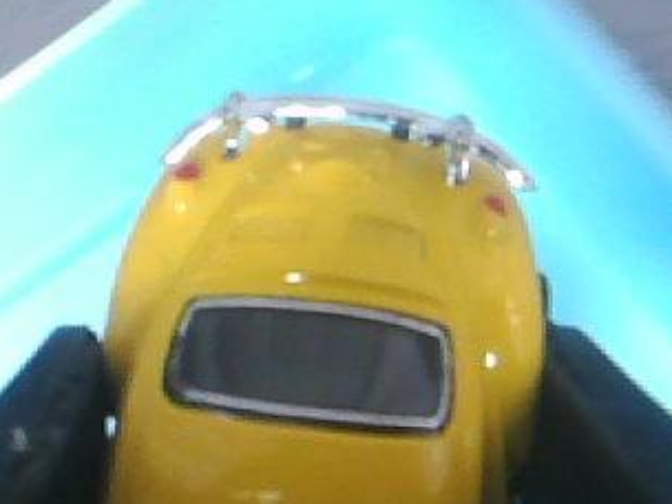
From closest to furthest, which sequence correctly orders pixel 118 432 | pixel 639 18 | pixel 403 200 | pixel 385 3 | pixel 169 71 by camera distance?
pixel 118 432 → pixel 403 200 → pixel 169 71 → pixel 385 3 → pixel 639 18

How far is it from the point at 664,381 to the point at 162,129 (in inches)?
5.46

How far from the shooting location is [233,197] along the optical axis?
0.372 ft

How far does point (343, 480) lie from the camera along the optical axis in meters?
0.10

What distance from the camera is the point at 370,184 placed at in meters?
0.11

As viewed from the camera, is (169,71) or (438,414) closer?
(438,414)

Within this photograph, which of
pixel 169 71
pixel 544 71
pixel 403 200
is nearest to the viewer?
pixel 403 200

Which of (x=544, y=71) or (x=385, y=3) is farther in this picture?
(x=385, y=3)

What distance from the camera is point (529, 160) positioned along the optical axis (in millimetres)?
279

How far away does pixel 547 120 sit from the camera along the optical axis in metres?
0.25

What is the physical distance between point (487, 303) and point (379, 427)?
0.02m

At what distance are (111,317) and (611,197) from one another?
0.518 feet

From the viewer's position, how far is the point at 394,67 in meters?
0.29

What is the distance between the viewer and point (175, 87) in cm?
24.9

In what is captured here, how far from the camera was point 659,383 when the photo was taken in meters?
0.28

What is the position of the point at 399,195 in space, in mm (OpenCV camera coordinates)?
(7, -6, 113)

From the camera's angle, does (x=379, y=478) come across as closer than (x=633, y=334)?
Yes

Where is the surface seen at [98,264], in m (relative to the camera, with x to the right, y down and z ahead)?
(-0.063, 0.003, 0.287)

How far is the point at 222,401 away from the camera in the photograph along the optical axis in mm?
100

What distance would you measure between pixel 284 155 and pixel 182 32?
0.409ft

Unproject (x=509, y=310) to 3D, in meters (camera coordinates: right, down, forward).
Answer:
(0.017, 0.006, 0.108)

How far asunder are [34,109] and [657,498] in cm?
17.1
